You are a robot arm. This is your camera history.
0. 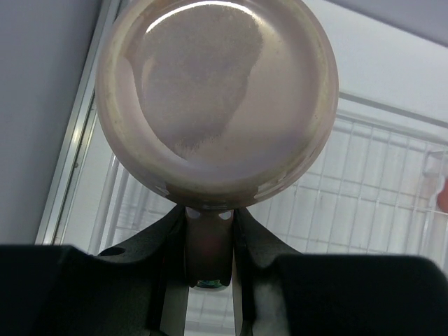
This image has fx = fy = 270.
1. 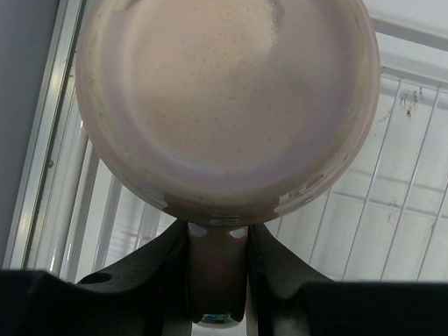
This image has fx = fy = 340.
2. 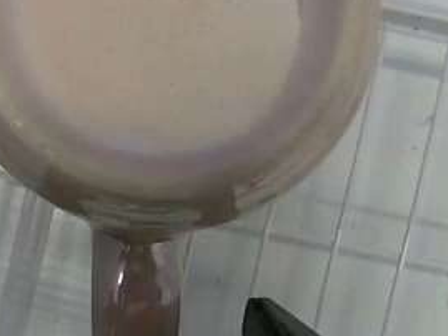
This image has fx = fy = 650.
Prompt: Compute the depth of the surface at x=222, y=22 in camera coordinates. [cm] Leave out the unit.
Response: 12.2

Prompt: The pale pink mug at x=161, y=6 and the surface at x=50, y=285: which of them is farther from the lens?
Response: surface at x=50, y=285

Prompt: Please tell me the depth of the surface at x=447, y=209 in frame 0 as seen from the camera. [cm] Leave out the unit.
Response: 39.4

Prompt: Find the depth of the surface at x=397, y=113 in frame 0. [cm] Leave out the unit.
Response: 38.5

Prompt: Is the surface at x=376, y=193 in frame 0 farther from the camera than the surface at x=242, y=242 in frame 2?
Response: yep

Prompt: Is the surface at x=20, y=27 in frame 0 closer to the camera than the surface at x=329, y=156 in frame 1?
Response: nope

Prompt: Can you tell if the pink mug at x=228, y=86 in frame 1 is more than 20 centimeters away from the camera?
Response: nope

